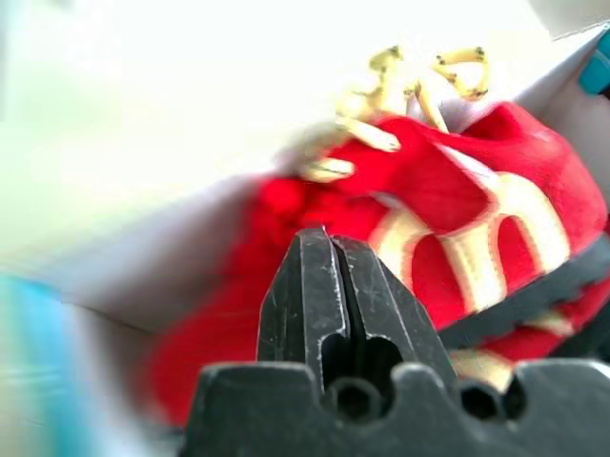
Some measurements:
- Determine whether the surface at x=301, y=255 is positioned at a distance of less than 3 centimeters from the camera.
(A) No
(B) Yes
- (A)
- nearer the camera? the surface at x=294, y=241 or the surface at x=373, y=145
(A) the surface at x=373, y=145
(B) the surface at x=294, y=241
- (B)
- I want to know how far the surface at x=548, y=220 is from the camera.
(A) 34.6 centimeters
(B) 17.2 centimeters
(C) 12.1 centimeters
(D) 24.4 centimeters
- (C)
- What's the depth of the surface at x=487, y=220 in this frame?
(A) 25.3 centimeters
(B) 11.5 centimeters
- (B)
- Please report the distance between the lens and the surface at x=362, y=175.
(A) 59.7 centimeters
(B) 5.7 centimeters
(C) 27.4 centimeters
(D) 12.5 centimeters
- (D)
